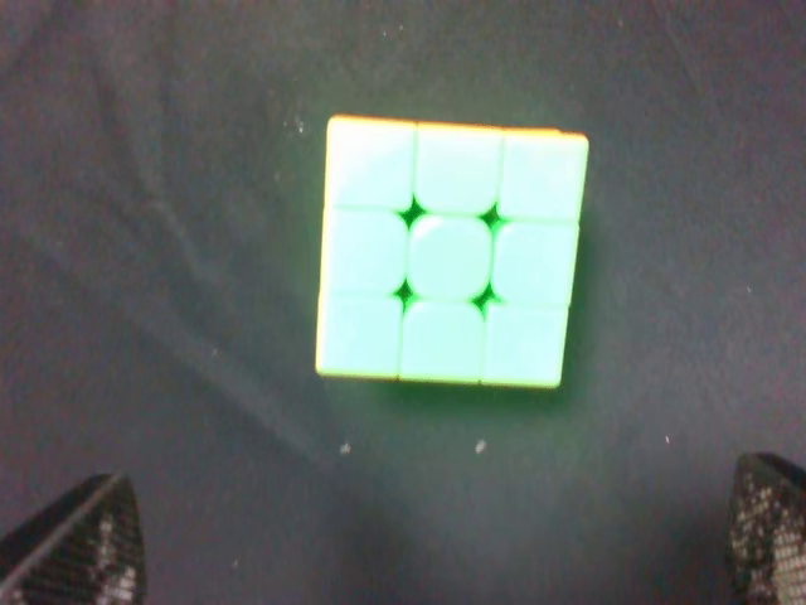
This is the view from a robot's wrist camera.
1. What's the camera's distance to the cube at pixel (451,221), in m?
Estimated at 0.169 metres.
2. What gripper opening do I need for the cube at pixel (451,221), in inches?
2.2 inches
